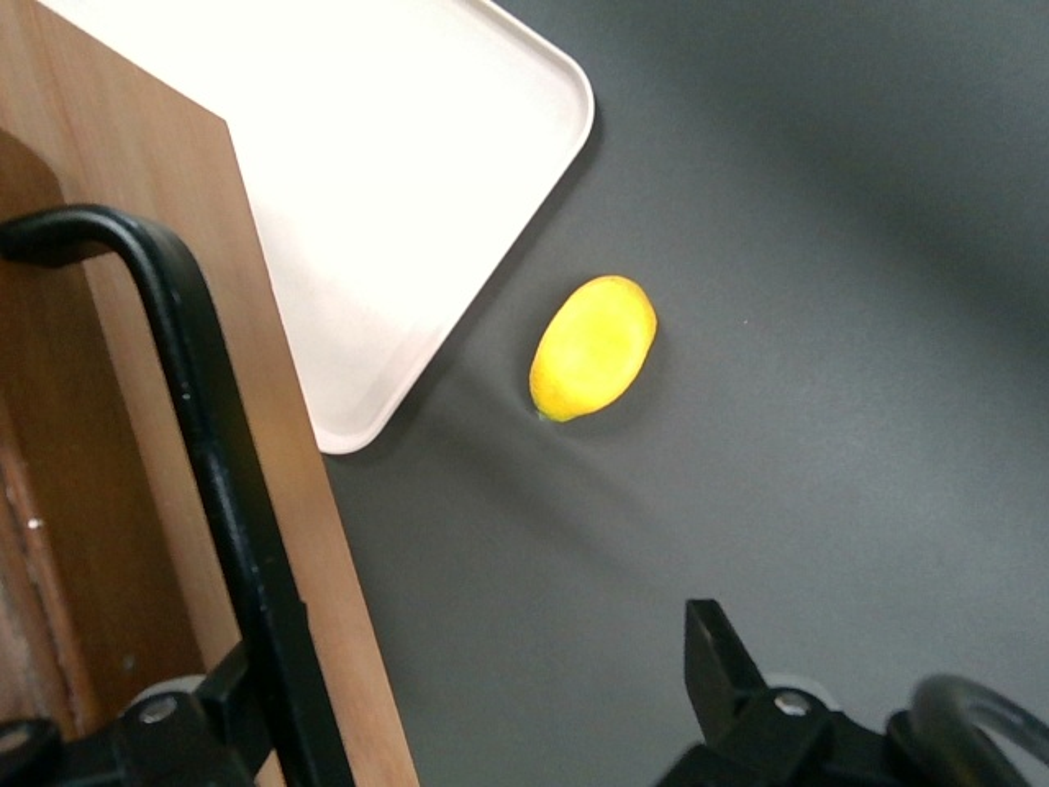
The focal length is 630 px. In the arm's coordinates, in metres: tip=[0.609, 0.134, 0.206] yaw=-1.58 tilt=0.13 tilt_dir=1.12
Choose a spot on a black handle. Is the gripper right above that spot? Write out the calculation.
Black handle: pixel (172, 291)
Spot straight below the gripper: (563, 453)
Error right in the image ≈ -0.047 m
Error up in the image ≈ 0.076 m
Image right, in the arm's axes = (cos(yaw), sin(yaw)) = (cos(-1.58), sin(-1.58)) = (-0.009, -1.000)
Image up, in the arm's axes = (-sin(yaw), cos(yaw)) = (1.000, -0.009)
Move = error right × image right + error up × image up = -0.047 × (-0.009, -1.000) + 0.076 × (1.000, -0.009) = (0.076, 0.046) m
Target = tip + move = (0.609, 0.134) + (0.076, 0.046) = (0.685, 0.180) m
Length of the move = √(0.076² + 0.046²) = 0.089 m
Lined up (within 0.02 m)? 0.089 ≥ 0.02, so no
